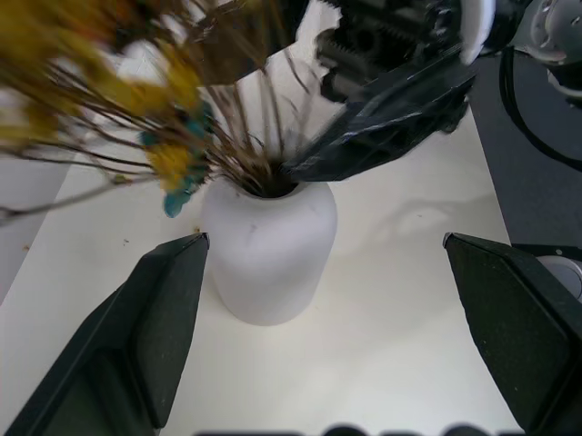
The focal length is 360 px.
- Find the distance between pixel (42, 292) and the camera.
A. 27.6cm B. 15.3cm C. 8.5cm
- A. 27.6cm
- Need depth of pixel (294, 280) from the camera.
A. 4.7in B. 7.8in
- B. 7.8in
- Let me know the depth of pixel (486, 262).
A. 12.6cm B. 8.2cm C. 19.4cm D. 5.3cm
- B. 8.2cm
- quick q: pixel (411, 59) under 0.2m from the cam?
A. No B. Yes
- B. Yes
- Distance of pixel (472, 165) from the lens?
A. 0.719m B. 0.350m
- B. 0.350m
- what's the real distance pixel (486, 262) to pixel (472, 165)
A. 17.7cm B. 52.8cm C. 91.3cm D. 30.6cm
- D. 30.6cm
